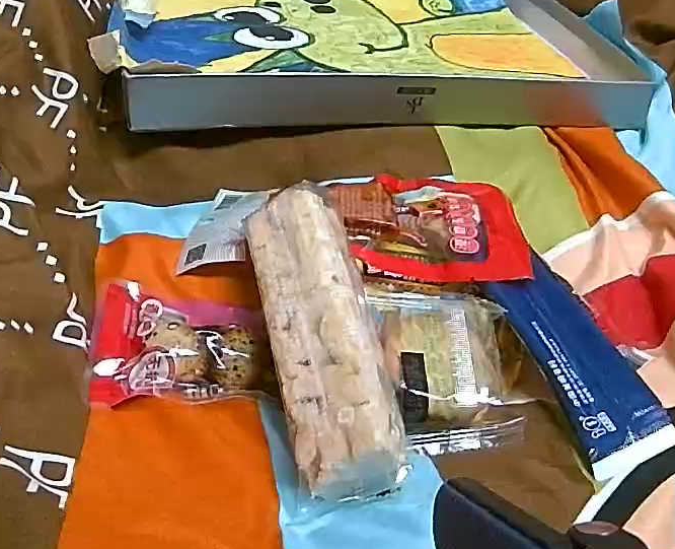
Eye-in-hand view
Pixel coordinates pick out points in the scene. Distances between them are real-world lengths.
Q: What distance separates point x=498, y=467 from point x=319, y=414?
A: 2.9 inches
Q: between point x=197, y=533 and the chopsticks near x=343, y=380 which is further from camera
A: Not found
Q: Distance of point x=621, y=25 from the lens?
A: 20.9 inches
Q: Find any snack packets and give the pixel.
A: x=322, y=342
